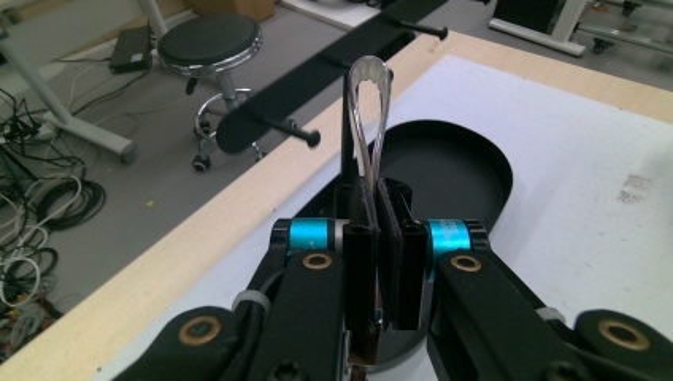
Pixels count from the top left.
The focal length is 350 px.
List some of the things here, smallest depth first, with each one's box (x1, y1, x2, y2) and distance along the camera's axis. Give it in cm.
- black oval tray: [297, 121, 513, 370], 39.9 cm
- black round stool: [157, 14, 262, 171], 103.4 cm
- black cable bundle: [0, 248, 59, 298], 104.2 cm
- black cable bundle: [35, 179, 105, 230], 124.2 cm
- black power adapter box: [108, 27, 152, 75], 189.3 cm

